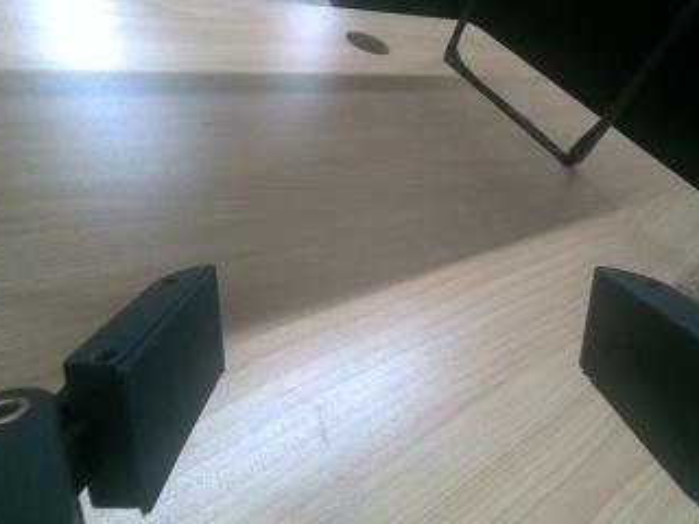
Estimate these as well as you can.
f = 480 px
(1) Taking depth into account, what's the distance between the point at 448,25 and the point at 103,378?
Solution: 68.5cm
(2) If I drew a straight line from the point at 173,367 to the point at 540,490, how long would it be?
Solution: 17.8cm
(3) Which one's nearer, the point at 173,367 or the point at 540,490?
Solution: the point at 173,367
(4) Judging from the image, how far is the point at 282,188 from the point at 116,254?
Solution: 10.1cm
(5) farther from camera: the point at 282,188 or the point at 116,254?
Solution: the point at 282,188
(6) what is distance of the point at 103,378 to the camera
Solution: 6.4cm
